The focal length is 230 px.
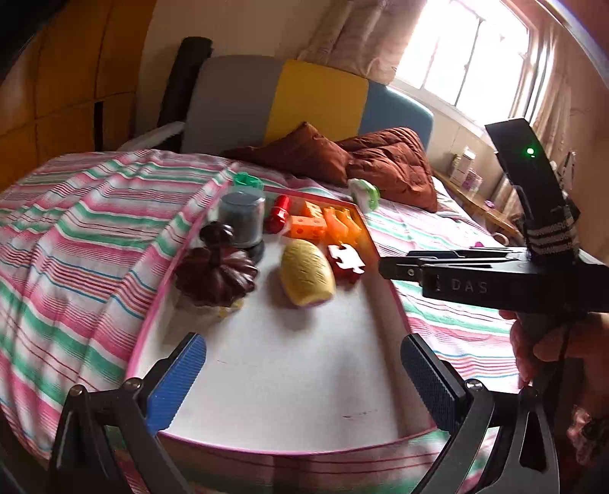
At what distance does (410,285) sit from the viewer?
0.28m

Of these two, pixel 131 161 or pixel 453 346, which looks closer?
pixel 453 346

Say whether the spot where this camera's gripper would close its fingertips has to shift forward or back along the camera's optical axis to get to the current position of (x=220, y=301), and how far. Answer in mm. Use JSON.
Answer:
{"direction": "forward", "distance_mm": 20}

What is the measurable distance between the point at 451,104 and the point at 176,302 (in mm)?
1726

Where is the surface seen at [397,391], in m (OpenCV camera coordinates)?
(0.075, 0.099, 0.154)

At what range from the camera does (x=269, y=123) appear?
33.01 inches

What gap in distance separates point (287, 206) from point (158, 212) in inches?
6.82

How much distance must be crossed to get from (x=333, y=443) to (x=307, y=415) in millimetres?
27

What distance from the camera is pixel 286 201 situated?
299 millimetres

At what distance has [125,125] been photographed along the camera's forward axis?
85.1cm

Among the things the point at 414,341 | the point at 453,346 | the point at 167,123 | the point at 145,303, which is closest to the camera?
the point at 414,341

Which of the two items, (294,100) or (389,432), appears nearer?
(389,432)

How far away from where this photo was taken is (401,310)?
7.28 inches

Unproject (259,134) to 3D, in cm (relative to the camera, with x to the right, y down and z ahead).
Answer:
(-18.3, -55.2, 86.2)

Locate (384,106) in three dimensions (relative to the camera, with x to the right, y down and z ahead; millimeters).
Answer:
(364, -710, 818)

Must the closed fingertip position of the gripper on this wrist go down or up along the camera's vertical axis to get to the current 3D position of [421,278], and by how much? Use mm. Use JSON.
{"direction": "up", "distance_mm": 28}

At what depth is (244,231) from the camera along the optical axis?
0.653 feet

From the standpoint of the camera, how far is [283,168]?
443 mm

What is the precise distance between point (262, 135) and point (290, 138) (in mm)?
575

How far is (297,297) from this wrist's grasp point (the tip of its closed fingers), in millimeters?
60

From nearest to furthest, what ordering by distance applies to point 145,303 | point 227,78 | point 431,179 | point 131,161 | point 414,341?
point 414,341
point 145,303
point 131,161
point 431,179
point 227,78

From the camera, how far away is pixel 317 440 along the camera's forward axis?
4.63 inches

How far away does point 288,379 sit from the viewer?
0.15 meters

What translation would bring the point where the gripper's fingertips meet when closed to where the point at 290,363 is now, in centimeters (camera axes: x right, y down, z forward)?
(-0.8, 3.6, 2.7)

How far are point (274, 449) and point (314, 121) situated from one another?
1.03 metres

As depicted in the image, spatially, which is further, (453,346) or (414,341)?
(453,346)

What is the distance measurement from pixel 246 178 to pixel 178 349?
218mm
